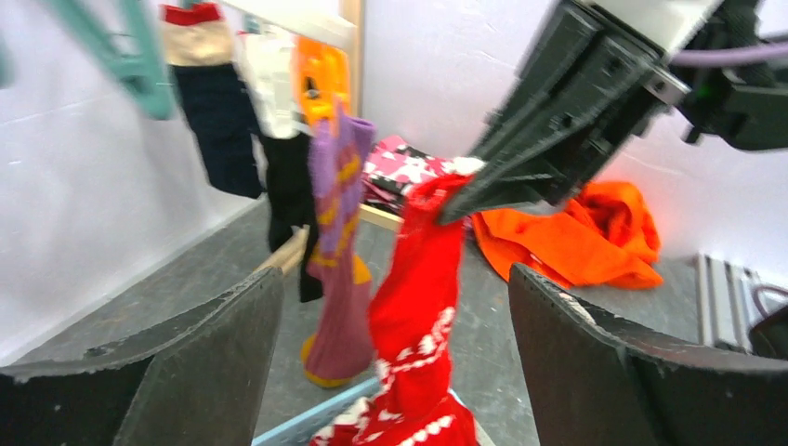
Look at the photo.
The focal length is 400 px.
As seen in the picture, which way should the gripper move horizontally to close the gap between itself and the sock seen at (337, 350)?
Answer: left
Which way do you shift the gripper sideways to widen the gap between it and the teal clip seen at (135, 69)?
Answer: right
The sock stays where it is. Does the teal clip need to move up or down in the image to get there?
Answer: down
Would the gripper's fingertips be short of the sock after a 10 cm push forward? Yes or no?
Answer: no
Seen from the camera, does the teal clip have to move closer or farther to get over to the sock?
Answer: farther
